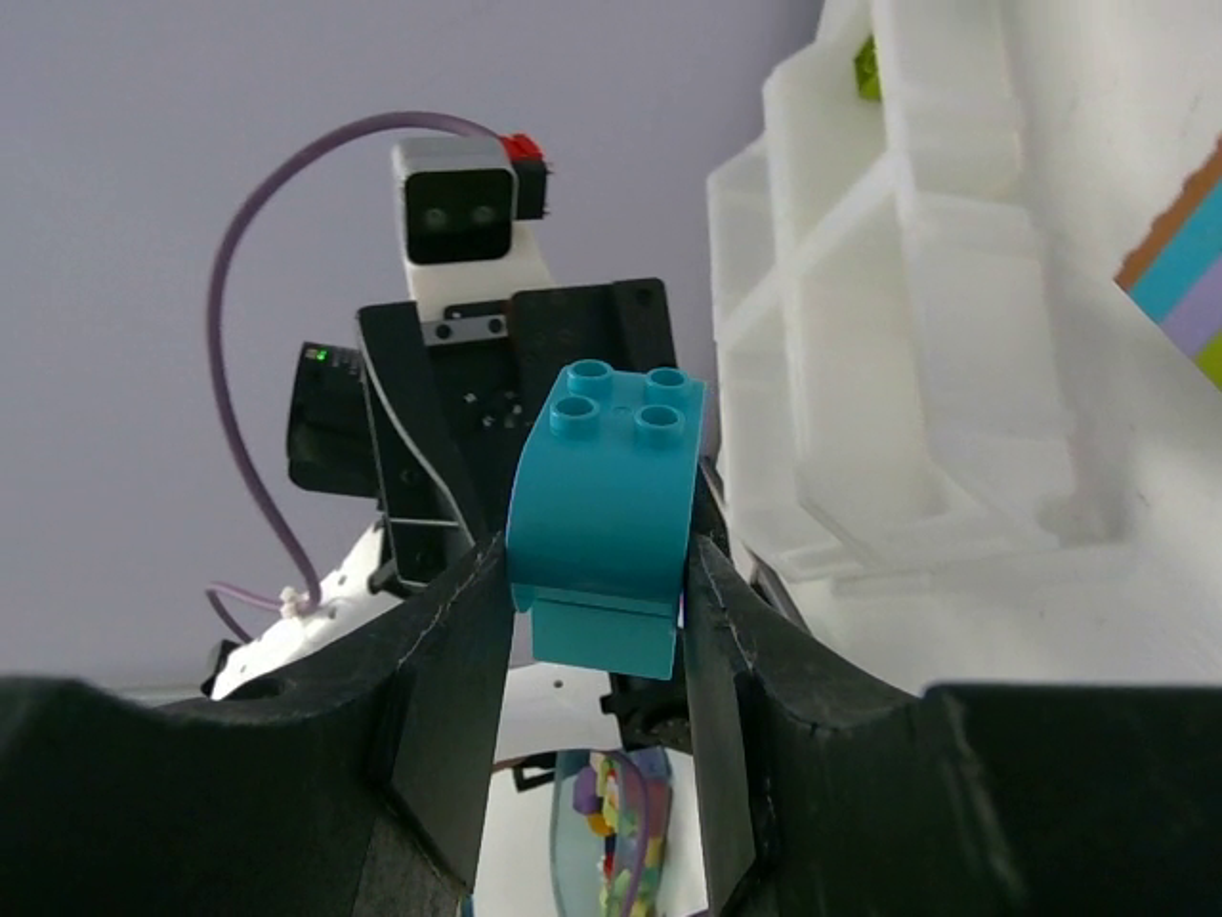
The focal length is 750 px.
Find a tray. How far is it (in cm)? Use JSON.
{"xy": [917, 287], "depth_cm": 32.8}
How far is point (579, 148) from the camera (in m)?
0.651
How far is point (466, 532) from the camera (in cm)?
24.6
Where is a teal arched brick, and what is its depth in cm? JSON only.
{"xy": [608, 501], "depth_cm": 13.4}
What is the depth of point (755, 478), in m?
0.536
